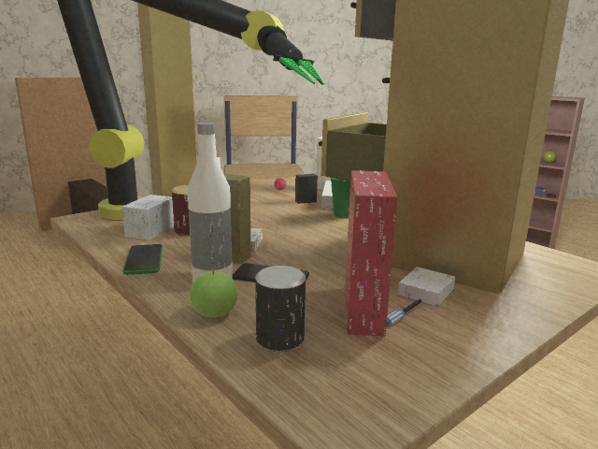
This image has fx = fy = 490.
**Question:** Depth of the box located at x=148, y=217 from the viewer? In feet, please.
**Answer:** The box located at x=148, y=217 appears at a camera distance of 3.7 ft.

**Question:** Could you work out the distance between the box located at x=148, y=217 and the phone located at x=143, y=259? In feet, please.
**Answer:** In the real scene, the box located at x=148, y=217 and the phone located at x=143, y=259 are separated by 0.5 ft, point to point.

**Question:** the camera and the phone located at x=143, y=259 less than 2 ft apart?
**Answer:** No

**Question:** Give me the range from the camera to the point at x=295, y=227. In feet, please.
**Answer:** Along the camera's viewing axis, the point at x=295, y=227 is 4.1 ft out.

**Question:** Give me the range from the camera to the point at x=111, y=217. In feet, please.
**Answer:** Along the camera's viewing axis, the point at x=111, y=217 is 4.2 ft out.

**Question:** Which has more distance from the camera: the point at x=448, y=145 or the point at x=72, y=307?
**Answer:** Measured from the camera, the farther of the point at x=72, y=307 and the point at x=448, y=145 is the point at x=72, y=307.

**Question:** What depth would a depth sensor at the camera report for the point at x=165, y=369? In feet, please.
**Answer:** The distance from the camera to the point at x=165, y=369 is 5.7 ft.

